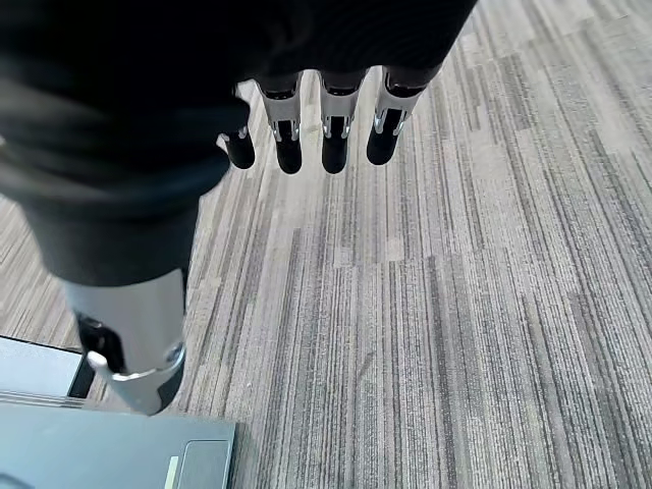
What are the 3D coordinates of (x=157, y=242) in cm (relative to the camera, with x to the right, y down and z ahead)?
(-3.0, -0.3, 6.3)

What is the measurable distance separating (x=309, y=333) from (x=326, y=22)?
1.900ft

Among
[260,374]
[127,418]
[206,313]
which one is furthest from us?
[206,313]

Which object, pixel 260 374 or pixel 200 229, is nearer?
pixel 260 374

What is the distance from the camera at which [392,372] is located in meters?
0.515

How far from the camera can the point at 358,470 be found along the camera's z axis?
0.477 metres

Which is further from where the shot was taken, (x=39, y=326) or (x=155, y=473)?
(x=39, y=326)

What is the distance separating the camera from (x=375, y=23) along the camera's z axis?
67 millimetres

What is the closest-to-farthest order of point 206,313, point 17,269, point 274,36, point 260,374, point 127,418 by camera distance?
point 274,36
point 127,418
point 260,374
point 206,313
point 17,269

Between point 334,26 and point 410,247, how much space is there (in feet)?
1.873

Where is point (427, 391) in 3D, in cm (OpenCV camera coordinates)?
(17.5, 19.7, 48.3)

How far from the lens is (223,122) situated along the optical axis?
0.208 feet

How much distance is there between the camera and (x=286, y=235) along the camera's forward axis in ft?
2.524

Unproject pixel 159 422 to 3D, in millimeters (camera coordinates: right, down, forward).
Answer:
(-210, 225, 448)

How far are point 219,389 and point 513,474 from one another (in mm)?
508

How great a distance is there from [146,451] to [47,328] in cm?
76.2

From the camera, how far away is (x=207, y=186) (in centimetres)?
7.1

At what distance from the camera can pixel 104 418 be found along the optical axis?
15.39 inches

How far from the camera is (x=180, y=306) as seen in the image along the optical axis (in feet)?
0.285

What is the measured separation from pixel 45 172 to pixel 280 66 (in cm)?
5.1

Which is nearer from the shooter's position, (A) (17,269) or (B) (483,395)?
(B) (483,395)

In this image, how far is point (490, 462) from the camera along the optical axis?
0.418 m

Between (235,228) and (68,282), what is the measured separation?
844 mm
